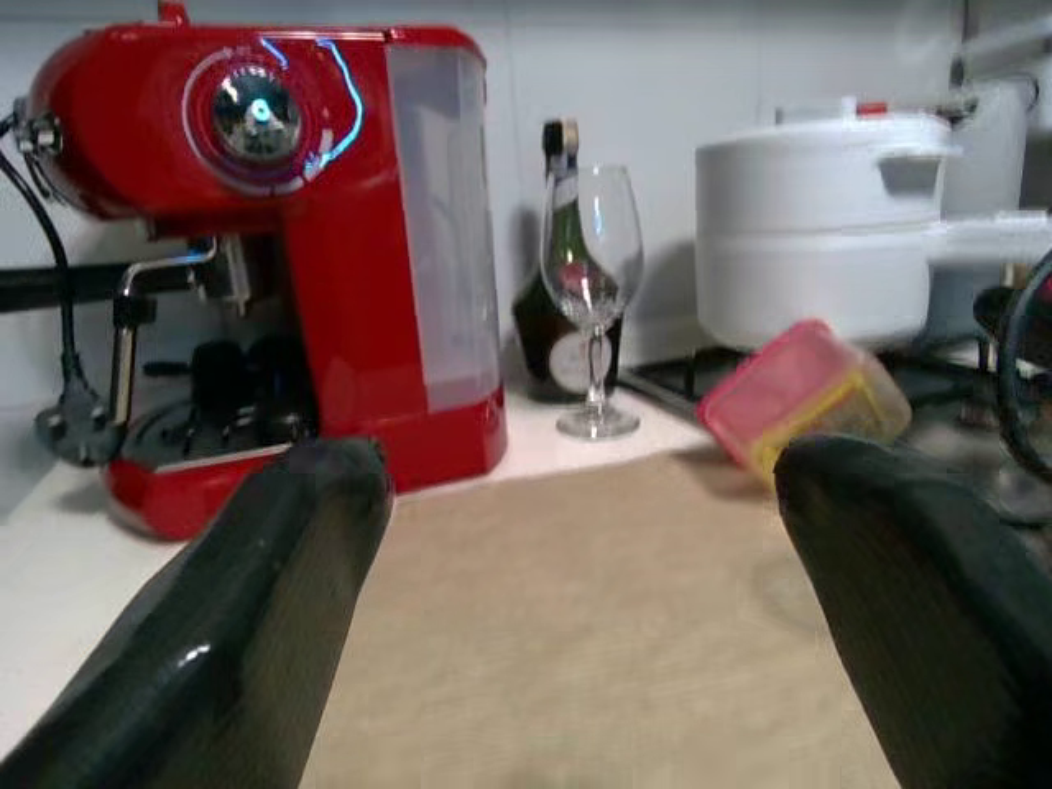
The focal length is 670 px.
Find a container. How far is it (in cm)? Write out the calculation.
Location: (801, 390)
Edges: (737, 461), (875, 357)
Apparent size = √((875 - 737)² + (461 - 357)²) = 173 px
Actual size ≈ 9.0 cm
Depth = focal length × actual size / apparent size = 670 × 9.0 / 173 = 34.9 cm
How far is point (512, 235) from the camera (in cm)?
63.7
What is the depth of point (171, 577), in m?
0.062
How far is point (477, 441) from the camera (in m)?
0.433
